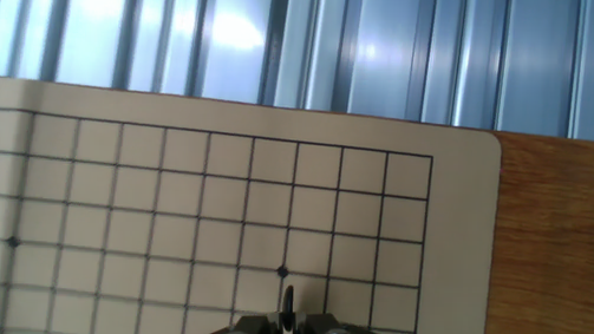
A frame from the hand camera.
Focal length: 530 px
Let me know the depth of the spot at pixel (344, 122). Report lengths in centimetres. Roughly is fine.
The spot at pixel (344, 122) sits about 28 centimetres away.
How far back from the lens is the board near (128, 191) in centimetres? Roughly is fine.
Its depth is about 28 centimetres.
So how far away from us is the spot at pixel (242, 109) in this picture in centimetres? Roughly is fine.
28 centimetres, roughly.
I want to know how far the spot at pixel (344, 122) is from the board near (128, 191). Report lengths in centimetres. Roughly is fine.
12 centimetres
What's the spatial distance between the spot at pixel (313, 305) and the spot at pixel (514, 34) in centimetres? Roughly is fine.
Best guess: 18 centimetres.
